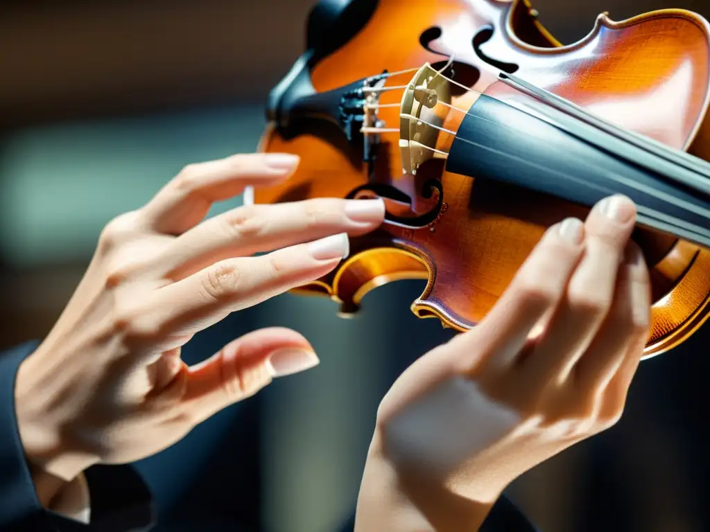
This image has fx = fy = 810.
(1) I'm curious how long the violin bridge near (x=423, y=117) is.
Solution: 4.0 centimeters.
(2) I want to know how far the violin bridge near (x=423, y=117) is from the camera.
Solution: 29.8 centimeters.
